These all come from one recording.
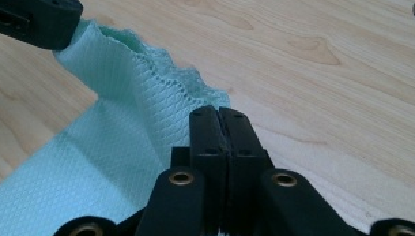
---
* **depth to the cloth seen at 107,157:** 6.9 in.
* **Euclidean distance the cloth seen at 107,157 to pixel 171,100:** 3.3 in.
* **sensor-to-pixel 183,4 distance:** 9.7 in.
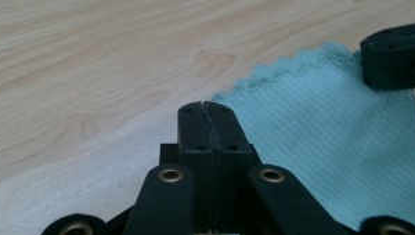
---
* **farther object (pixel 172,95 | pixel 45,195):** Pixel 172,95.
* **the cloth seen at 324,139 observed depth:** 5.2 in.
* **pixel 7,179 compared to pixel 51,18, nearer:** Pixel 7,179.
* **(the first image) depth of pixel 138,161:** 6.8 in.
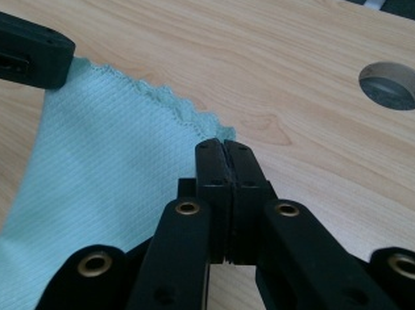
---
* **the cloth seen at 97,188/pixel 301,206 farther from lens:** The cloth seen at 97,188.
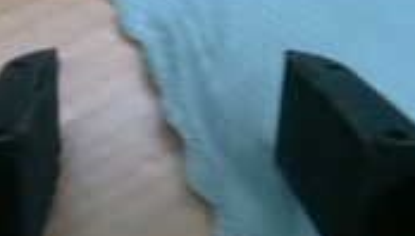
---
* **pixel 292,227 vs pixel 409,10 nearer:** Pixel 292,227.
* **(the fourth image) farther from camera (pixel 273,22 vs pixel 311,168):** Pixel 273,22.
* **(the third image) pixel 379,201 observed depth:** 7.0 in.
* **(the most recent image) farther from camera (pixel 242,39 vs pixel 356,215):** Pixel 242,39.
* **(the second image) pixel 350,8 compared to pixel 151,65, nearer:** Pixel 151,65.
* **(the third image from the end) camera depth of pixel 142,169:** 6.8 in.
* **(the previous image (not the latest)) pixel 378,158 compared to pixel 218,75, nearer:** Pixel 378,158.
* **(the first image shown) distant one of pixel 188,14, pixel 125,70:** Pixel 188,14.
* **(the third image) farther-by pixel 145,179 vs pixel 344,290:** 3.0 in.
